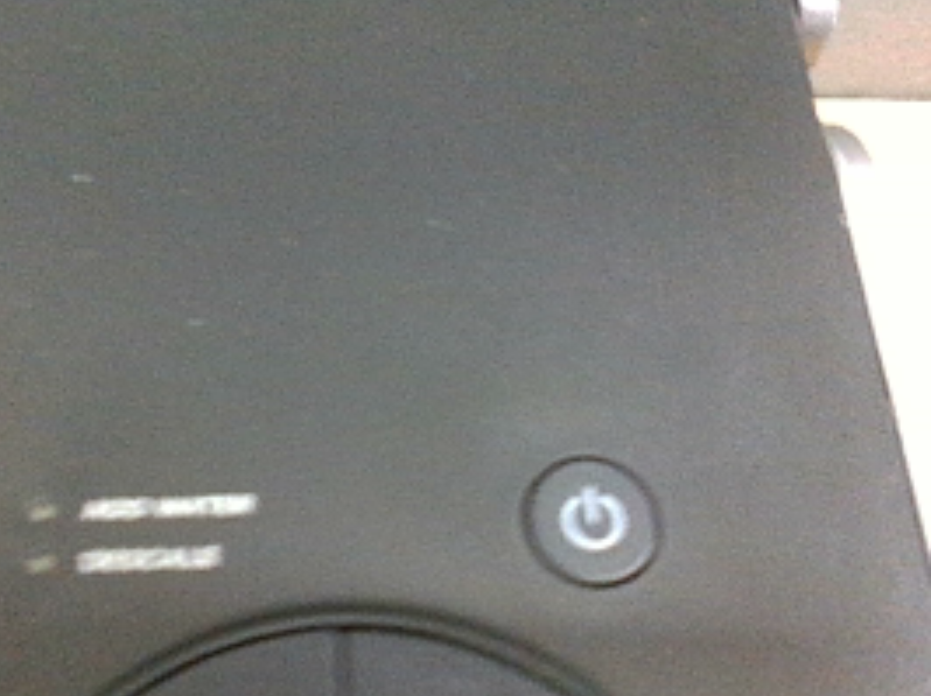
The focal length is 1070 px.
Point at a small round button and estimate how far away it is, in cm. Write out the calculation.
Position in the image: (589, 515)
Endpoints: (526, 521), (652, 521)
Size in pixels = 652 - 526 = 126 px
Real size ≈ 1.2 cm
Depth = focal length × real size / size in pixels = 1070 × 1.2 / 126 = 10.2 cm
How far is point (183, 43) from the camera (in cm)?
11.8
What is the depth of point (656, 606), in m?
0.095
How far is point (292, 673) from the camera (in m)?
0.092
